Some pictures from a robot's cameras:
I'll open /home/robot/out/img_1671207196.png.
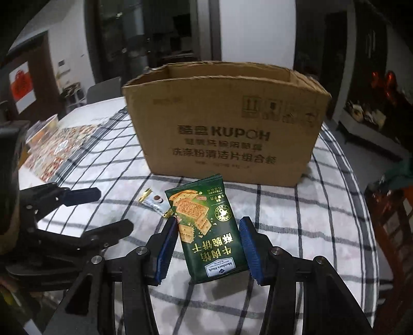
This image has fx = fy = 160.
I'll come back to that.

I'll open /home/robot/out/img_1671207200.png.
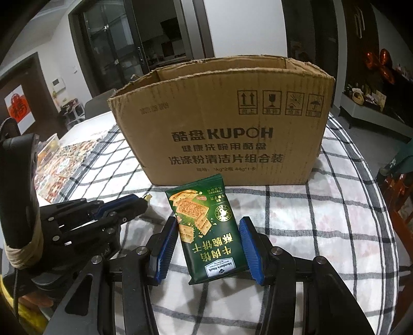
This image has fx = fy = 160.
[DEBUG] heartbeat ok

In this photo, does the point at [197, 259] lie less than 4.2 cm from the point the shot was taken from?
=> No.
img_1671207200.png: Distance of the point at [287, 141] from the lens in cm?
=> 14.7 cm.
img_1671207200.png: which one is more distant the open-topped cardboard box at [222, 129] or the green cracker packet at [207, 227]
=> The open-topped cardboard box.
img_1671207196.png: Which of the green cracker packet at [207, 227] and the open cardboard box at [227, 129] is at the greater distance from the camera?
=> The open cardboard box.
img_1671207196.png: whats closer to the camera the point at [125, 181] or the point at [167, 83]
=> The point at [167, 83].
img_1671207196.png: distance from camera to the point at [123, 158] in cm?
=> 29.5 cm.
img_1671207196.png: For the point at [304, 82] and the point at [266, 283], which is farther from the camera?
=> The point at [304, 82].
